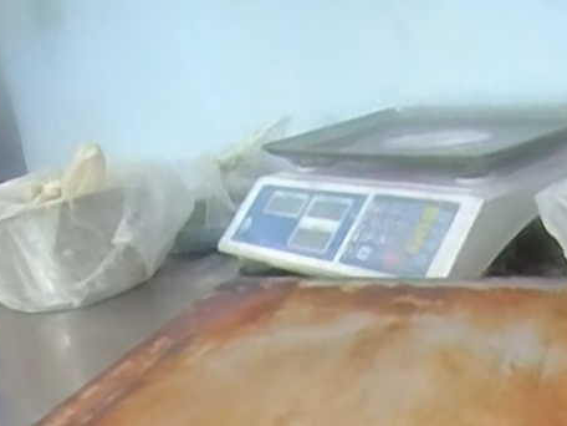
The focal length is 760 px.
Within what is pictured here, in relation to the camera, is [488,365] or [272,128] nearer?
[488,365]

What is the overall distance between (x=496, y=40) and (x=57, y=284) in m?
0.81

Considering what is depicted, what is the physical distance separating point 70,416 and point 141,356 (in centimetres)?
7.6

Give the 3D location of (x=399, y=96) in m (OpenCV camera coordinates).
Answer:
(0.189, -0.189, 1.233)

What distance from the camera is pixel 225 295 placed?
2.100ft

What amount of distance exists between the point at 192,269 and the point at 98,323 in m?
0.12

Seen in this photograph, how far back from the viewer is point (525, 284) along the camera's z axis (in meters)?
0.54

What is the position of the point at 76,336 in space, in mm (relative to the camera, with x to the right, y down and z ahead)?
(-226, 135, 848)

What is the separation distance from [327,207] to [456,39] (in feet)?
1.86

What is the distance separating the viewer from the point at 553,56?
1.29 meters

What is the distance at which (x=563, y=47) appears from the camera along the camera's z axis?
1.30 meters

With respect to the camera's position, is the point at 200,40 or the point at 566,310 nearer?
the point at 566,310

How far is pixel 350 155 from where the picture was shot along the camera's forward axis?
33.33 inches

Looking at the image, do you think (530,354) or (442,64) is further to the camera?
(442,64)

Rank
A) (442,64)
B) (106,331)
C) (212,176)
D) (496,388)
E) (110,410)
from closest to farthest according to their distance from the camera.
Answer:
(496,388) → (110,410) → (106,331) → (212,176) → (442,64)

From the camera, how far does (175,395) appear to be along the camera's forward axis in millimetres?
480

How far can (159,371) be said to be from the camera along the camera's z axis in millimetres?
515

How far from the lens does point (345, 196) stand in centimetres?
76.6

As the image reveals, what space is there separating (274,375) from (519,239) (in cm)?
30.0

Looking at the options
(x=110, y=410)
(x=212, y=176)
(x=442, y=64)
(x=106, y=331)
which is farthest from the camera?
(x=442, y=64)

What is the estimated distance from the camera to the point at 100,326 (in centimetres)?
84.6

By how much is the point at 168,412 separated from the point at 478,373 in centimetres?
18.4

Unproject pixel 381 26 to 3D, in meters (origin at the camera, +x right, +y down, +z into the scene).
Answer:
(0.144, -0.274, 1.120)
